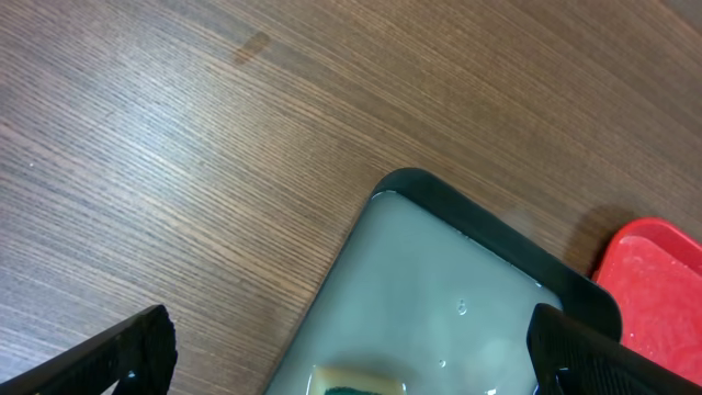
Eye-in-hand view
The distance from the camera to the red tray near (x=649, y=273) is 285 mm.
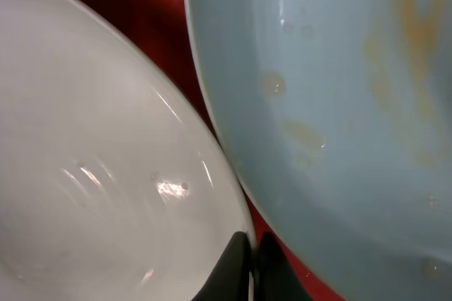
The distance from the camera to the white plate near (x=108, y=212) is 115 mm.
